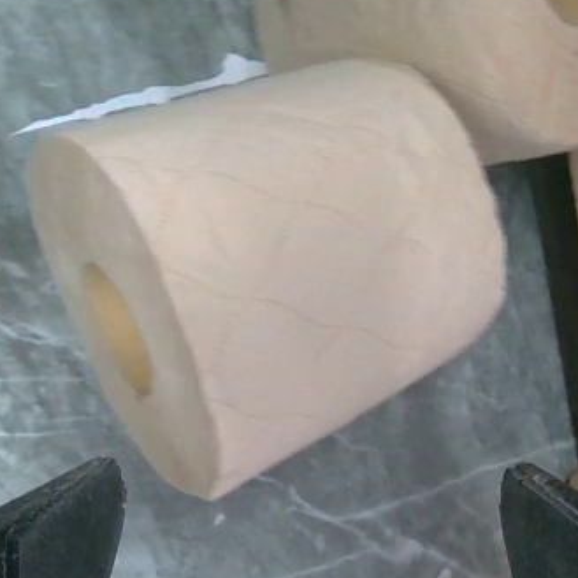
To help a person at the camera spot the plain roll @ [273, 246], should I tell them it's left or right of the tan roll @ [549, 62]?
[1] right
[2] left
[2]

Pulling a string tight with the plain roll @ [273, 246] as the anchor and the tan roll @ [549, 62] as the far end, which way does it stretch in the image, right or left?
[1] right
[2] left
[1]

